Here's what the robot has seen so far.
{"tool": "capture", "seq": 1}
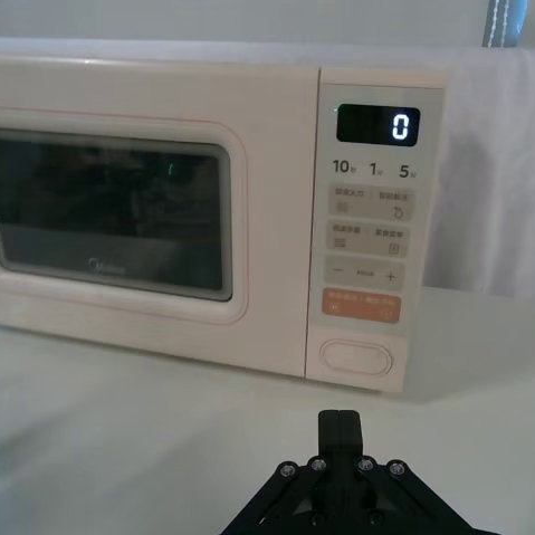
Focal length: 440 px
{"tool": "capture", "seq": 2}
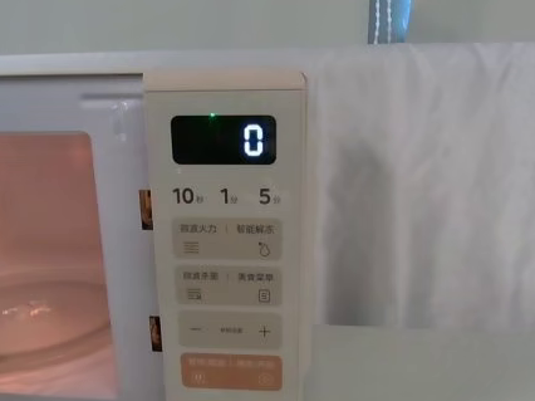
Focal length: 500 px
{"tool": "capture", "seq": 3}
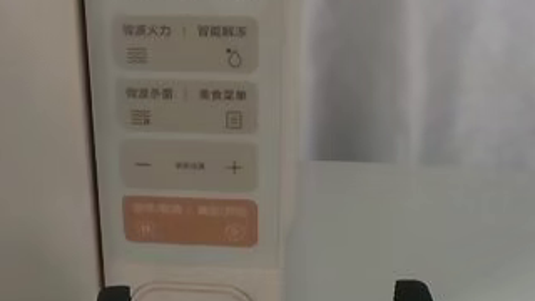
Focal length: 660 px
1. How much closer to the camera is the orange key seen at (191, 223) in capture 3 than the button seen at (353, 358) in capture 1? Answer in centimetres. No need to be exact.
7
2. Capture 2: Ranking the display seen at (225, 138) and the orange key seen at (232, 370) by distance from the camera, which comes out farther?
orange key
